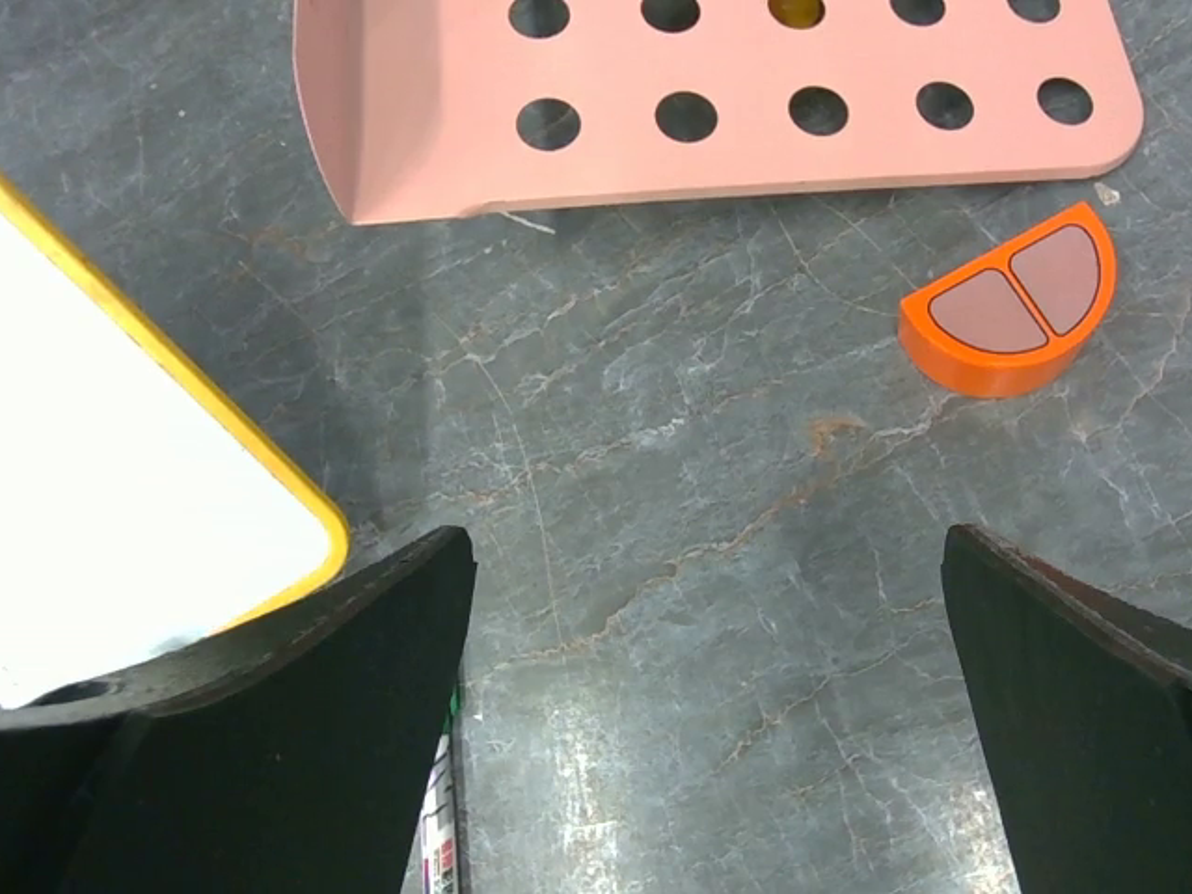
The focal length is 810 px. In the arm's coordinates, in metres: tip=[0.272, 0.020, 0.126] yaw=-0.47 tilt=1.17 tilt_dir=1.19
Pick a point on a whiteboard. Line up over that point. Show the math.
Whiteboard: at (129, 529)
Spot straight below the gripper: (786, 601)
Offset right in the image ~ -0.199 m
Offset up in the image ~ 0.020 m
Image right, in the arm's axes = (cos(yaw), sin(yaw)) = (cos(-0.47), sin(-0.47)) = (0.892, -0.453)
Image up, in the arm's axes = (-sin(yaw), cos(yaw)) = (0.453, 0.892)
Move = offset right * image right + offset up * image up = -0.199 * (0.892, -0.453) + 0.020 * (0.453, 0.892) = (-0.168, 0.108) m
Target = tip + move = (0.272, 0.020) + (-0.168, 0.108) = (0.104, 0.128) m
Length of the move = sqrt((-0.168)**2 + 0.108**2) = 0.200 m
Lined up before the move (within 0.02 m)? 0.200 >= 0.02, so no
